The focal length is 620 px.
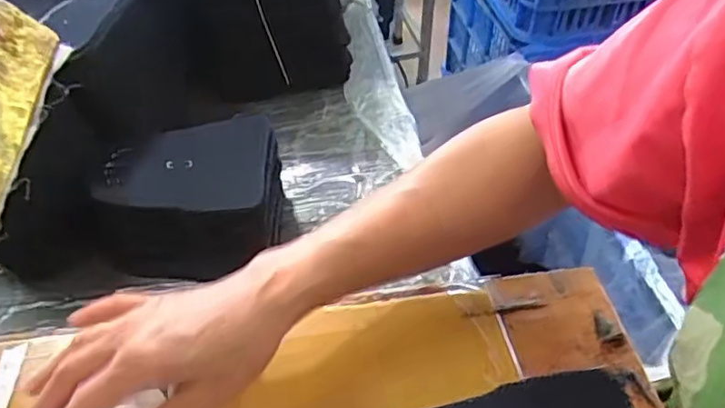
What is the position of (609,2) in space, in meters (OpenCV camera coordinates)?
(0.375, -0.310, 0.987)

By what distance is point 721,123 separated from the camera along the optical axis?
26.0cm

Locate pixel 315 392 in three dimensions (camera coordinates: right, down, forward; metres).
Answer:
(-0.029, 0.115, 0.380)

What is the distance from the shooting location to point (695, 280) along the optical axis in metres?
0.327

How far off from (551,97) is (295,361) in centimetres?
22.0

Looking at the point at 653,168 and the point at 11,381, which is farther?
the point at 11,381

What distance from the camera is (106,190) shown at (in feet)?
1.499

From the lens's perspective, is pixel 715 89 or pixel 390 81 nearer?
pixel 715 89

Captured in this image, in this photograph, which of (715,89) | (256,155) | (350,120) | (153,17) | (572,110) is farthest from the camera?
(350,120)

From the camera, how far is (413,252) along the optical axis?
0.374 m

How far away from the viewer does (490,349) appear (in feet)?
1.316

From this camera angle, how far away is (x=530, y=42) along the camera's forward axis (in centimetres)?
101.7

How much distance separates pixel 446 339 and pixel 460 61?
1.021 m

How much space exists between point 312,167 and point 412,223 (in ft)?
0.727

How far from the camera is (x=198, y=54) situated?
59.5 cm

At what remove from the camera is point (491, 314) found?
416 mm

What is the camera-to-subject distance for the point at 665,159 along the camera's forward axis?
0.982ft

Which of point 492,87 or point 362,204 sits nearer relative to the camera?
point 362,204

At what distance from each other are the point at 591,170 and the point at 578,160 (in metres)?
0.012

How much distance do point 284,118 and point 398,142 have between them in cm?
12.1

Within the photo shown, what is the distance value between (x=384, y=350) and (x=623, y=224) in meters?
0.160

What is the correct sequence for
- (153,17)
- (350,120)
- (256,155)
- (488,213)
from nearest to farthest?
(488,213) < (256,155) < (153,17) < (350,120)

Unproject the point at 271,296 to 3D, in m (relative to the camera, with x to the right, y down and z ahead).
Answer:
(-0.050, 0.050, 0.332)
